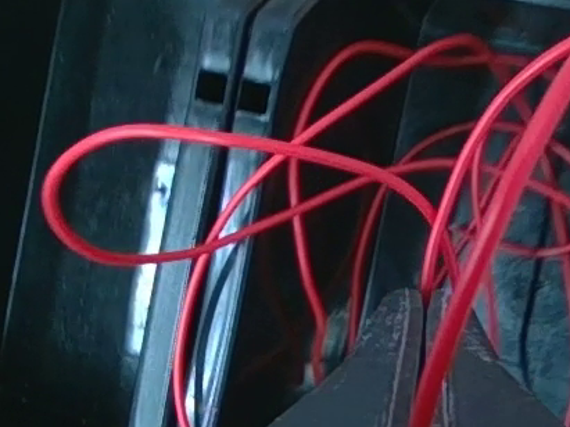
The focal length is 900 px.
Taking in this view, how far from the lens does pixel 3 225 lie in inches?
11.94

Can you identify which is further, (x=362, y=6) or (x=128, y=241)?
(x=128, y=241)

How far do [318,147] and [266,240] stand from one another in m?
0.025

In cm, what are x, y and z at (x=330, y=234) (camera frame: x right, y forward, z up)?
(1.2, 22.7, -0.5)

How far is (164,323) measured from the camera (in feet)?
0.645

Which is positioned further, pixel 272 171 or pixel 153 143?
pixel 153 143

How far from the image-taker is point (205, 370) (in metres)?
0.194

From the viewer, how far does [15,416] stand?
11.76 inches

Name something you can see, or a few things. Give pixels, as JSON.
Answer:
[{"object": "red cable", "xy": [541, 158]}]

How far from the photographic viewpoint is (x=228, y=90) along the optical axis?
18.9 cm

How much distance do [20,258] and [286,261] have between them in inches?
5.37

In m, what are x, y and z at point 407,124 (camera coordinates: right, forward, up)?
(0.035, 0.253, 0.026)

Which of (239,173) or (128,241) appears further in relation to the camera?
(128,241)

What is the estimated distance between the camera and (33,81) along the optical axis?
0.299 meters

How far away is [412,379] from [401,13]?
147mm

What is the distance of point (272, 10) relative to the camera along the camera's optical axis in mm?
190

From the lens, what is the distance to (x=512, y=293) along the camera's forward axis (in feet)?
0.792

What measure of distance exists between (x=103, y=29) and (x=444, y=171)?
0.396 feet
